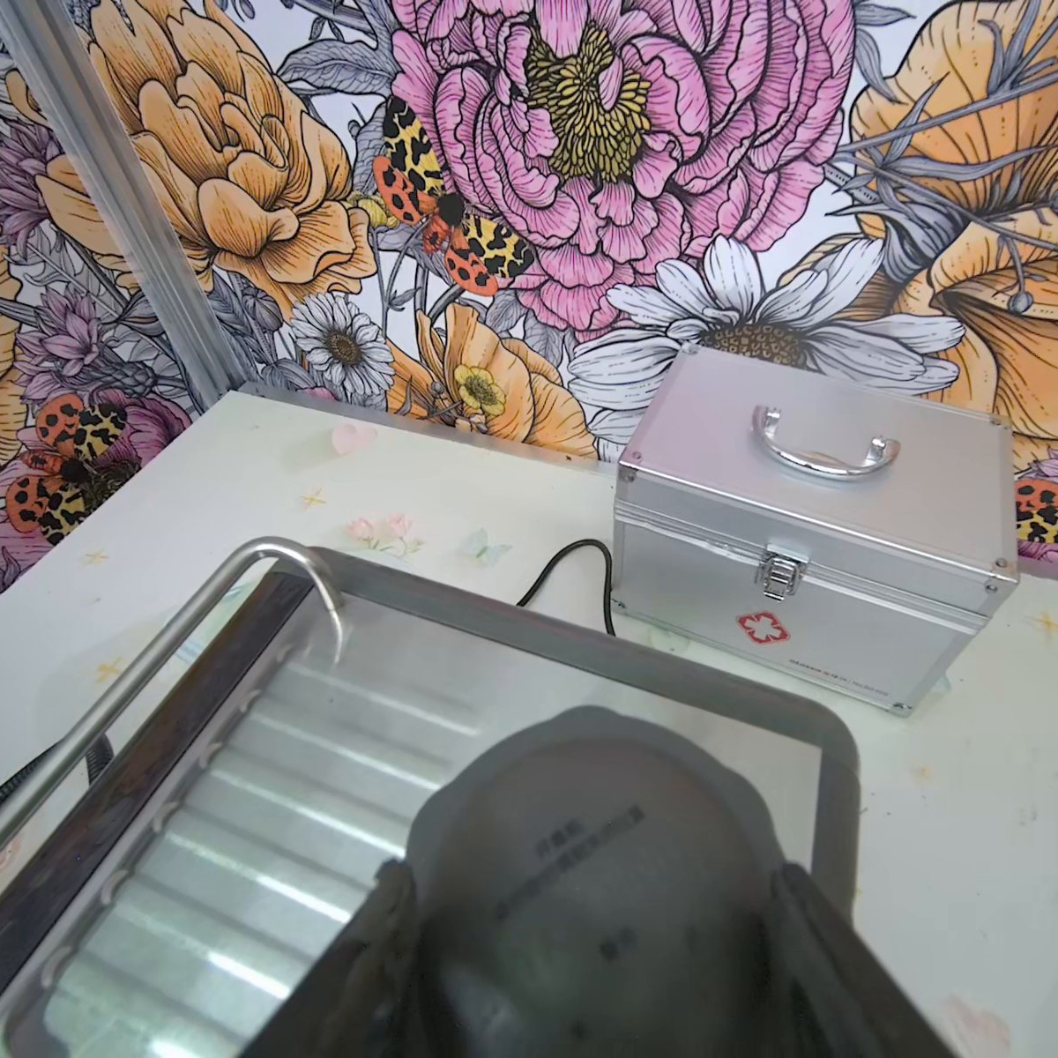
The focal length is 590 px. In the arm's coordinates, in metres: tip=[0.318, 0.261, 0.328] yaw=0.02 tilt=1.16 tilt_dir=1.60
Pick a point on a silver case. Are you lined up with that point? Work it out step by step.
Silver case: at (900, 538)
Going straight down, the gripper lands at: (600, 1032)
Error right in the picture ≈ 0.190 m
Error up in the picture ≈ 0.226 m
Picture right, in the arm's axes = (cos(yaw), sin(yaw)) = (cos(0.02), sin(0.02)) = (1.000, 0.020)
Picture up, in the arm's axes = (-sin(yaw), cos(yaw)) = (-0.020, 1.000)
Move = error right · picture right + error up · picture up = 0.190 · (1.000, 0.020) + 0.226 · (-0.020, 1.000) = (0.185, 0.230) m
New position = tip + move = (0.318, 0.261) + (0.185, 0.230) = (0.503, 0.491) m
Length of the move = √(0.185² + 0.230²) = 0.295 m
Lined up (within 0.02 m)? 0.295 ≥ 0.02, so no
